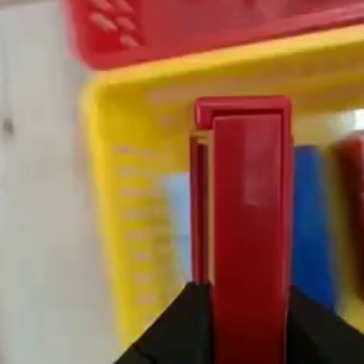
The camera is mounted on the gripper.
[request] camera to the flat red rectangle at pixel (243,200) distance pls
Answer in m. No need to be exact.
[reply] around 0.09 m
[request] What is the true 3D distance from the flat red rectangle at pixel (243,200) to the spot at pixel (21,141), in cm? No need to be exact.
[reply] around 15 cm
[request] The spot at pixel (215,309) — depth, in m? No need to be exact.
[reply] around 0.09 m
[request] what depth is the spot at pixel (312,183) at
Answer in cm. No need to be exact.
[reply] around 17 cm
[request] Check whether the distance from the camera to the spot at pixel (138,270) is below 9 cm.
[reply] no
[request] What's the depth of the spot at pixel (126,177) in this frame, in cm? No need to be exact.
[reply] around 17 cm
